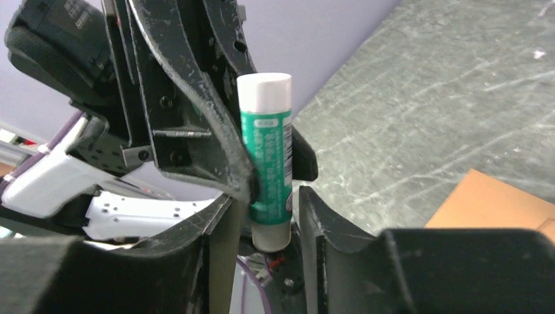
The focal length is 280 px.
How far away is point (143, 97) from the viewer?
143 mm

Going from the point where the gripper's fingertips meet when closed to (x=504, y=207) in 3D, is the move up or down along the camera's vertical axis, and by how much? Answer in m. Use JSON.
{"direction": "down", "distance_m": 0.039}

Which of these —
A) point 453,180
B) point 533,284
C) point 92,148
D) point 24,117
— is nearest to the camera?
point 533,284

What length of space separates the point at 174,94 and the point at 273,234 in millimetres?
89

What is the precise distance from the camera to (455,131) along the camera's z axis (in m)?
0.397

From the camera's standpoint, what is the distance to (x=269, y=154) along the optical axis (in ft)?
0.356

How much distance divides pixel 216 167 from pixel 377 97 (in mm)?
467

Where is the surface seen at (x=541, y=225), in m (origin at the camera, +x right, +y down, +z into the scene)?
(0.264, 0.071, 0.286)

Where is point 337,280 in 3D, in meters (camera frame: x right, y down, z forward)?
(0.012, 0.027, 0.061)

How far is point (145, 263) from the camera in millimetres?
49

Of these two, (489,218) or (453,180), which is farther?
(453,180)

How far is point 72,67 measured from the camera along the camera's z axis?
193 mm

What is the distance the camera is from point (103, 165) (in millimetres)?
274

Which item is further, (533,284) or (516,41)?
(516,41)

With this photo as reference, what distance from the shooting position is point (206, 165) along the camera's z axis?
0.465 ft

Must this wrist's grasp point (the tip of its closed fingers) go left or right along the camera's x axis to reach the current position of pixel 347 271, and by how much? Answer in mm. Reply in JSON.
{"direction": "right", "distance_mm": 17}

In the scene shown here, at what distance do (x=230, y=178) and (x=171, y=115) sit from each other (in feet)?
0.181

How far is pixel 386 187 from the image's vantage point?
0.437m

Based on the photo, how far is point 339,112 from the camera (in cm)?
59.4

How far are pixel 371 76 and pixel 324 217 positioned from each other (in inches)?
20.94

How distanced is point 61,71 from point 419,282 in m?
0.244

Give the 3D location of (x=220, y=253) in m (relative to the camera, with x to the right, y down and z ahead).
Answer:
(-0.023, 0.036, 0.105)

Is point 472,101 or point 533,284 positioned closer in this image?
point 533,284

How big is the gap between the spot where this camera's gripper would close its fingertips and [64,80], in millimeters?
172

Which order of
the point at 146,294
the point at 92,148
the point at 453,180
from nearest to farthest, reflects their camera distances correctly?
the point at 146,294, the point at 92,148, the point at 453,180

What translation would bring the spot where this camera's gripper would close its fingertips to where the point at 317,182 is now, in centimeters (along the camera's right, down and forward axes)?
(7.4, 3.4, 40.2)

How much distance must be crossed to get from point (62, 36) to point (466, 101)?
463mm
